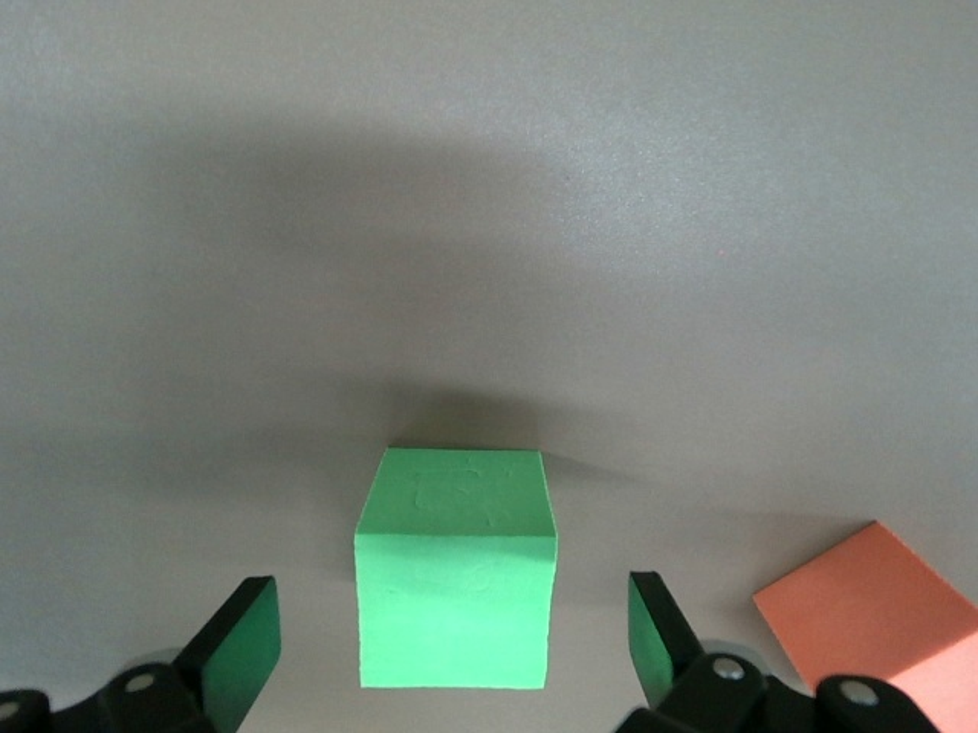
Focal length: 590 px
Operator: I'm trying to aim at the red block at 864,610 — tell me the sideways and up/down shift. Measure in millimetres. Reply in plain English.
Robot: 148 mm to the right and 35 mm down.
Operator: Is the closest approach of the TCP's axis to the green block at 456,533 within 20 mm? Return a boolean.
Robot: True
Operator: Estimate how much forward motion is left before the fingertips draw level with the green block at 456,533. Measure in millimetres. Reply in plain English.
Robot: Around 16 mm forward.
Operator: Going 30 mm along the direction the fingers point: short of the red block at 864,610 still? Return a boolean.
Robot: True
